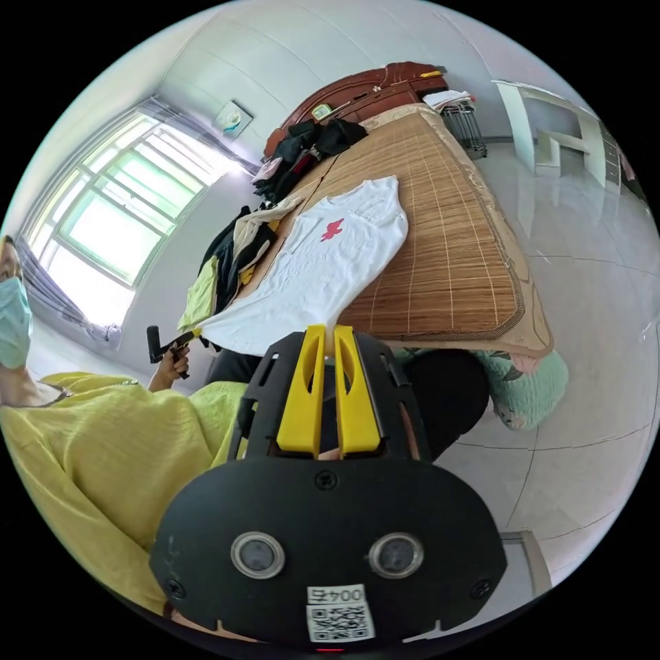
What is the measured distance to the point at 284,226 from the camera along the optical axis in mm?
863

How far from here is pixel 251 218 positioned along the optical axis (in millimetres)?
842

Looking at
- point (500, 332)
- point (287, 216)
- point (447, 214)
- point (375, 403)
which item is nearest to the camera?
point (375, 403)

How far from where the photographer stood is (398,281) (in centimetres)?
32.2

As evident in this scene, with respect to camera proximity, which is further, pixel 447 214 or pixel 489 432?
pixel 489 432

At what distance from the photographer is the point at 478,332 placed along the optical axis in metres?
0.214

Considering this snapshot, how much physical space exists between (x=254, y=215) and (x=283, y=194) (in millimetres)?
606

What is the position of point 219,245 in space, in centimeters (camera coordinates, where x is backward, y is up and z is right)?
(-97.8, 54.4, -68.2)

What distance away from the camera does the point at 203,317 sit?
0.816m

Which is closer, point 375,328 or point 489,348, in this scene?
point 489,348

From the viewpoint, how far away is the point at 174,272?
1.500 meters

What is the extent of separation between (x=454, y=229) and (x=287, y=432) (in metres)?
0.438

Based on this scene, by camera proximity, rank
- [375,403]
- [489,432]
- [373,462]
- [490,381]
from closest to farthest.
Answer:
[373,462]
[375,403]
[490,381]
[489,432]

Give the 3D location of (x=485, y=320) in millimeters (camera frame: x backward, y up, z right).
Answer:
(-210, 20, 209)

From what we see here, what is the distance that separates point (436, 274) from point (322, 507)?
0.339m

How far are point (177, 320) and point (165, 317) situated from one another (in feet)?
0.426

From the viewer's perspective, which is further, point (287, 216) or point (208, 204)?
point (208, 204)

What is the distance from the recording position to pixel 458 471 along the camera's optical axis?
1.687 feet

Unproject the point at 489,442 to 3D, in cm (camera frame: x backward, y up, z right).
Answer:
(-49.5, -39.6, 58.6)

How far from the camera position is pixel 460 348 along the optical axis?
0.749 ft

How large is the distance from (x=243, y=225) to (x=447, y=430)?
3.611 feet

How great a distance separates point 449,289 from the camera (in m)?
0.255

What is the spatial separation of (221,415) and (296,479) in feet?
1.073
